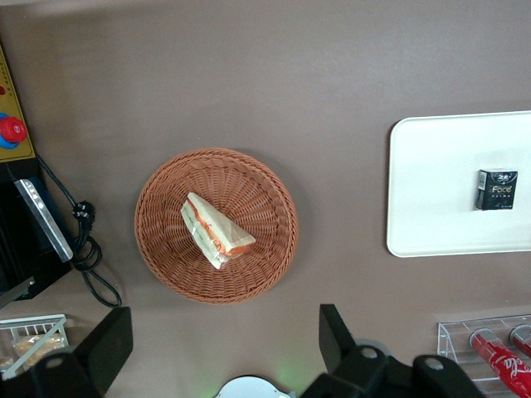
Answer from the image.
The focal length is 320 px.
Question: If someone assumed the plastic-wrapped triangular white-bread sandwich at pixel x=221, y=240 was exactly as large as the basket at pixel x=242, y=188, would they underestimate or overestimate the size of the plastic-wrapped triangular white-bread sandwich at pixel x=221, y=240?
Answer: overestimate

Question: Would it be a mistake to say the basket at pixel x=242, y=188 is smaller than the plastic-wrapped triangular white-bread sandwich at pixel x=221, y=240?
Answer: yes

